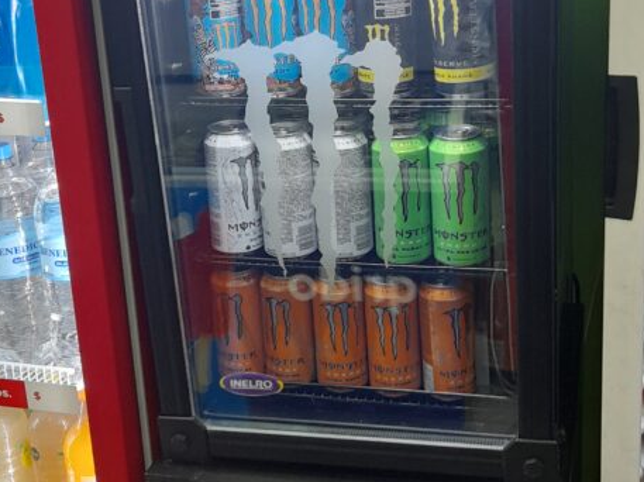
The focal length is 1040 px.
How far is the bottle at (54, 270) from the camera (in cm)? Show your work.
Edge pixels: (44, 182), (68, 368)
Actual size ≈ 25.2 cm
Size in pixels = √((68 - 44)² + (368 - 182)²) = 188 px
Distance = focal length × actual size / size in pixels = 1040 × 25.2 / 188 = 139.4 cm
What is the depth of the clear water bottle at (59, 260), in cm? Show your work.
Edge pixels: (44, 183), (69, 368)
Actual size ≈ 25.0 cm
Size in pixels = √((69 - 44)² + (368 - 183)²) = 187 px
Distance = focal length × actual size / size in pixels = 1040 × 25.0 / 187 = 139.0 cm
